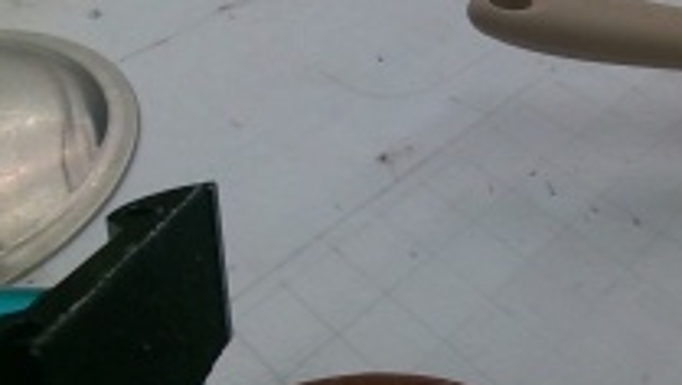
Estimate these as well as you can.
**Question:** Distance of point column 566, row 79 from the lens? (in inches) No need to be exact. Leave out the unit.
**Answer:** 11

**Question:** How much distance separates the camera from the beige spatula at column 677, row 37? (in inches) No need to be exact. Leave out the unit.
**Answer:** 8

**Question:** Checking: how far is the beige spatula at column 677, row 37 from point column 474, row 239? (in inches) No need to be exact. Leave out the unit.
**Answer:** 3

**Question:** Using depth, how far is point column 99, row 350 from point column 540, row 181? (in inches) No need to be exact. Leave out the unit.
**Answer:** 7

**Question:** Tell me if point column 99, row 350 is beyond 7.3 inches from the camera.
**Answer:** No.

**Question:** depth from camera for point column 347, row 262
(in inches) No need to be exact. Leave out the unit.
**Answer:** 9

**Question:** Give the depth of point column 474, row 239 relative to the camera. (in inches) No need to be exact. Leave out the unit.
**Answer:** 9

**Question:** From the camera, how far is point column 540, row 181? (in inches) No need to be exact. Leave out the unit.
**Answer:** 9

